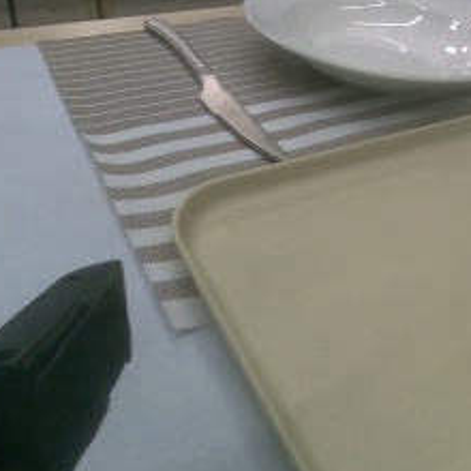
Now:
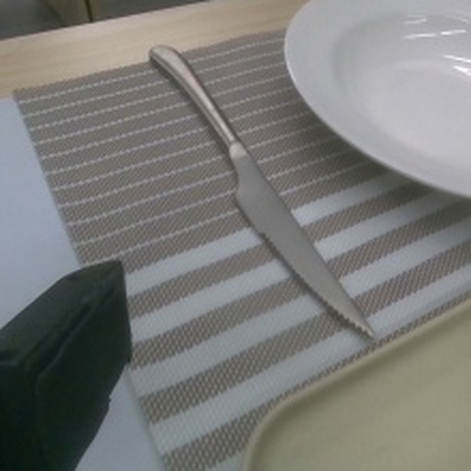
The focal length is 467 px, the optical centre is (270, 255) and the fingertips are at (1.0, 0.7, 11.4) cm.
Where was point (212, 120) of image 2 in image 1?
[188, 58]
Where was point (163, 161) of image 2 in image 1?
[149, 79]
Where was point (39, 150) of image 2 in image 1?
[52, 71]
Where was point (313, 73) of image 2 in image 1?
[267, 15]
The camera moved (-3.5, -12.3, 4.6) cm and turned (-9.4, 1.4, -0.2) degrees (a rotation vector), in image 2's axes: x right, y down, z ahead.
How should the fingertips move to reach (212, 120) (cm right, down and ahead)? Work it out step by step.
In image 1: (188, 58)
Lens distortion: small
Corrected for the turn = (188, 58) rotated by (9.4, -1.4, 0.2) degrees = (169, -42)
Parallax in y = -42 − 120 = -162 px
Pixels from centre = -42 − 255 = -297 px
Depth = (focal length × move down − pixels from centre × move ahead) ÷ parallax = (467 × (-12.3) − (-297) × 4.6) ÷ (-162) = (-5744.1 − (-1366.2)) ÷ (-162) = -4377.9 ÷ (-162) = 27.0 cm
Right of the camera = (x − centre x) × depth ÷ focal length = (212 − 270) × 27.0 ÷ 467 = -3.4 cm
Down from the camera = (y − centre y) × depth ÷ focal length = (120 − 255) × 27.0 ÷ 467 = -7.8 cm
Offset = (right, down, depth) − fingertips = (-3.4, -7.8, 27.0) − (1.0, 0.7, 11.4) = (-4.4, -8.5, 15.6) cm
Between the fingers? no
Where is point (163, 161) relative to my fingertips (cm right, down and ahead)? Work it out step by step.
In image 1: (149, 79)
Lens distortion: small
Corrected for the turn = (149, 79) rotated by (9.4, -1.4, 0.2) degrees = (127, -17)
Parallax in y = -17 − 161 = -178 px
Pixels from centre = -17 − 255 = -272 px
Depth = (focal length × move down − pixels from centre × move ahead) ÷ parallax = (467 × (-12.3) − (-272) × 4.6) ÷ (-178) = (-5744.1 − (-1251.2)) ÷ (-178) = -4492.9 ÷ (-178) = 25.2 cm
Right of the camera = (x − centre x) × depth ÷ focal length = (163 − 270) × 25.2 ÷ 467 = -5.8 cm
Down from the camera = (y − centre y) × depth ÷ focal length = (161 − 255) × 25.2 ÷ 467 = -5.1 cm
Offset = (right, down, depth) − fingertips = (-5.8, -5.1, 25.2) − (1.0, 0.7, 11.4) = (-6.8, -5.8, 13.8) cm
Between the fingers? no
